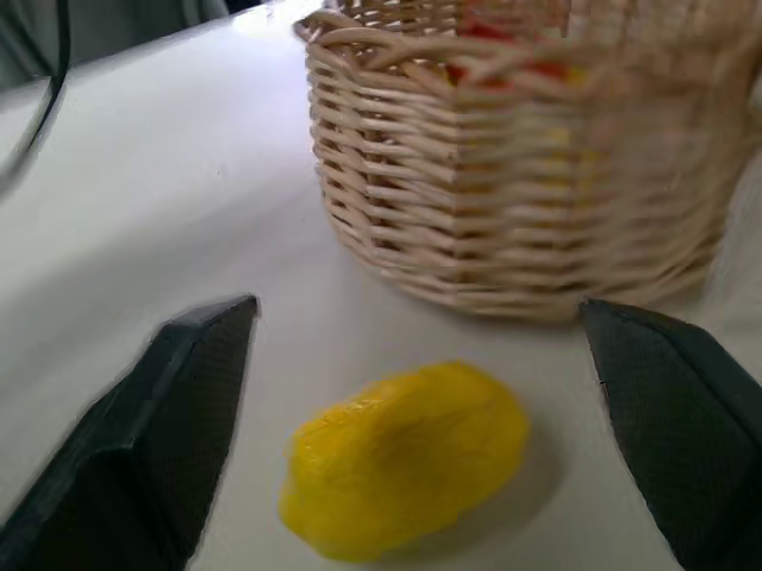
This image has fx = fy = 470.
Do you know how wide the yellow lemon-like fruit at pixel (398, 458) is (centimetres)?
4.3 cm.
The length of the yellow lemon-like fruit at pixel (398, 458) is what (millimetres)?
73 mm.
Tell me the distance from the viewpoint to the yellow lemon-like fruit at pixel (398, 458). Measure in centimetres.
12.5 cm.
